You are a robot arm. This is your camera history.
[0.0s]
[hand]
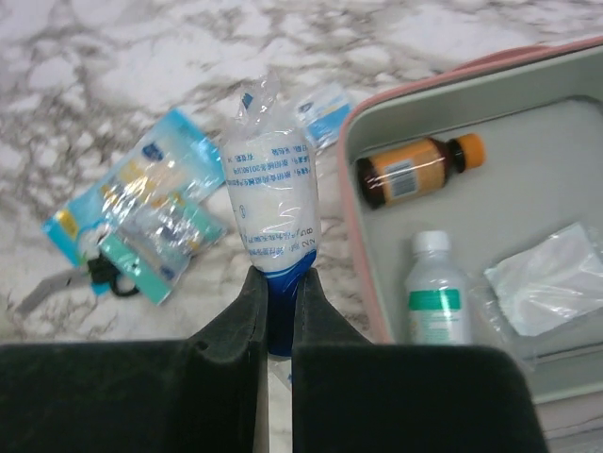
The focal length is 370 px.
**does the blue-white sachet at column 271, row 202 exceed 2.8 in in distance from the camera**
yes

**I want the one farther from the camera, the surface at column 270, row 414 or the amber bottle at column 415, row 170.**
Ranking the surface at column 270, row 414 and the amber bottle at column 415, row 170 by depth, the farther comes out as the amber bottle at column 415, row 170.

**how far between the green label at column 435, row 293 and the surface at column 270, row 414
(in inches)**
The distance separating the green label at column 435, row 293 and the surface at column 270, row 414 is roughly 8.0 in.

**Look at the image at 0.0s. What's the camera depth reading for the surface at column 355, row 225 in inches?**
The image puts the surface at column 355, row 225 at a depth of 9.9 in.

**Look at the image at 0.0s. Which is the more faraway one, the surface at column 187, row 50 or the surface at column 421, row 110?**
Between the surface at column 187, row 50 and the surface at column 421, row 110, the one lying at greater depth is the surface at column 187, row 50.

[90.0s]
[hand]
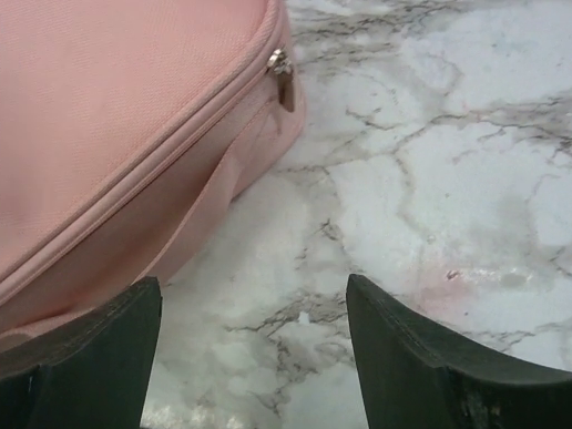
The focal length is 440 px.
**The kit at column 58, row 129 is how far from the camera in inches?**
From the viewpoint of this photo, the kit at column 58, row 129 is 6.9 in away.

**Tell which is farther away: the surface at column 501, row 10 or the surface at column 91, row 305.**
In terms of distance to the camera, between the surface at column 501, row 10 and the surface at column 91, row 305 the larger belongs to the surface at column 501, row 10.

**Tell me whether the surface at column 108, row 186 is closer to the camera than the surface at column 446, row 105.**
yes

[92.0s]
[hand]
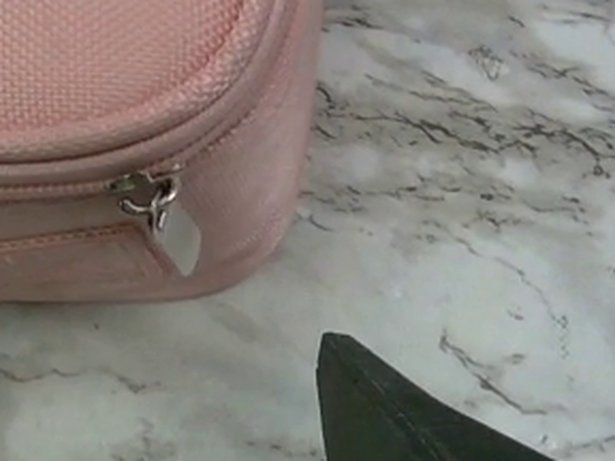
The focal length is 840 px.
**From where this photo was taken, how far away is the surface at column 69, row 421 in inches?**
The distance from the camera to the surface at column 69, row 421 is 8.2 in.

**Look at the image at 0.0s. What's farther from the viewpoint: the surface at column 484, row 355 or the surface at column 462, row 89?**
Between the surface at column 462, row 89 and the surface at column 484, row 355, the one that lies farther from the camera is the surface at column 462, row 89.

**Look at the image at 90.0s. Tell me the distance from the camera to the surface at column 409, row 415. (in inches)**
The camera sees the surface at column 409, row 415 at a depth of 3.1 in.

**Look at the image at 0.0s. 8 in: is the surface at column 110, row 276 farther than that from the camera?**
yes

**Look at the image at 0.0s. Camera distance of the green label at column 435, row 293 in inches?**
The z-distance from the camera to the green label at column 435, row 293 is 10.5 in.

